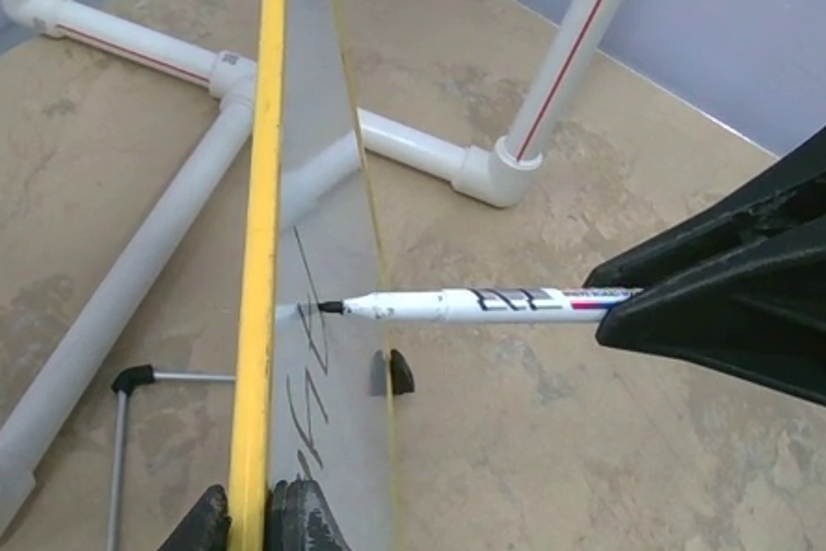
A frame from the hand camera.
### How far away along the pointing direction is the marker from the gripper fingertips?
[a] 7.9 centimetres [b] 14.2 centimetres
[a]

### Can you see if the marker is left of the fingertips?
[a] Yes [b] No
[b]

